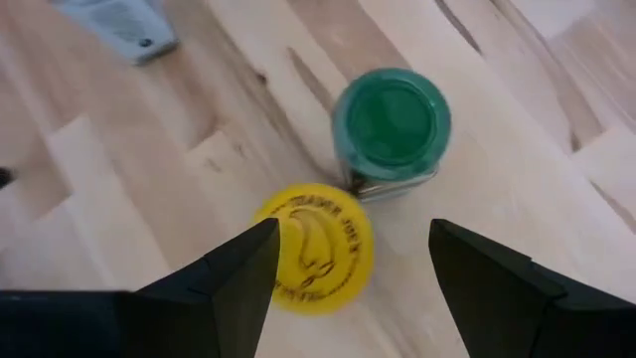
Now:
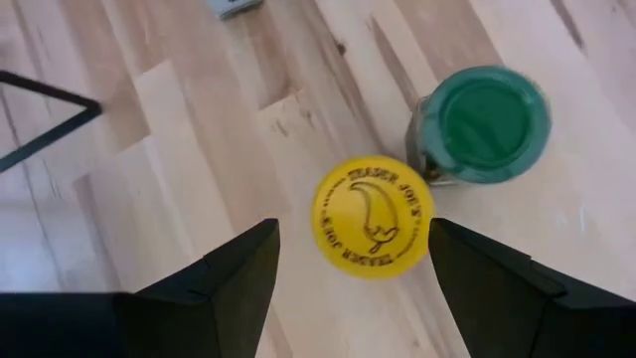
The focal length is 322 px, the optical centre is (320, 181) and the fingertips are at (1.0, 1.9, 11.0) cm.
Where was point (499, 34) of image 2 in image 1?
[408, 49]
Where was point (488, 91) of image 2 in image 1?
[388, 93]
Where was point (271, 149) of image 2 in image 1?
[206, 188]
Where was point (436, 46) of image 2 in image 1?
[352, 64]
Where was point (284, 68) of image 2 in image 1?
[209, 105]
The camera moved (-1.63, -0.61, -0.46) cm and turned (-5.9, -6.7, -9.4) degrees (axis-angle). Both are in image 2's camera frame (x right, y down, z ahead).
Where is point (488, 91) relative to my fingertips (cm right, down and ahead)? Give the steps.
In image 1: (388, 93)
Lens distortion: small
Without the rotation = (388, 93) rotated by (5.9, 6.7, 9.4) degrees = (449, 69)
Disparity in x = 449 - 488 = -39 px
Pixels from centre = 449 - 320 = 129 px
Depth = (focal length * move right - pixels from centre * move ahead) / disparity = (322 * (-1.63) - 129 * (-0.46)) / (-39) = (-524.86 - (-59.34)) / (-39) = -465.52 / (-39) = 11.9 cm
Right of the camera = (x - centre x) * depth / focal length = (488 - 320) * 11.9 / 322 = 6.2 cm
Down from the camera = (y - centre y) * depth / focal length = (91 - 181) * 11.9 / 322 = -3.3 cm
Offset = (right, down, depth) - fingertips = (6.2, -3.3, 11.9) - (1.0, 1.9, 11.0) = (5.2, -5.2, 0.9) cm
If I closed now, would that point be between the fingertips? no
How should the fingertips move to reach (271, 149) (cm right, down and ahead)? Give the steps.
In image 1: (206, 188)
Lens distortion: small
Without the rotation = (206, 188) rotated by (5.9, 6.7, 9.4) degrees = (249, 140)
Disparity in x = 249 - 271 = -22 px
Pixels from centre = 249 - 320 = -71 px
Depth = (focal length * move right - pixels from centre * move ahead) / disparity = (322 * (-1.63) - (-71) * (-0.46)) / (-22) = (-524.86 - 32.66) / (-22) = -557.52 / (-22) = 25.3 cm
Right of the camera = (x - centre x) * depth / focal length = (271 - 320) * 25.3 / 322 = -3.9 cm
Down from the camera = (y - centre y) * depth / focal length = (149 - 181) * 25.3 / 322 = -2.5 cm
Offset = (right, down, depth) - fingertips = (-3.9, -2.5, 25.3) - (1.0, 1.9, 11.0) = (-4.9, -4.4, 14.3) cm
If I closed now, would that point be between the fingertips? no
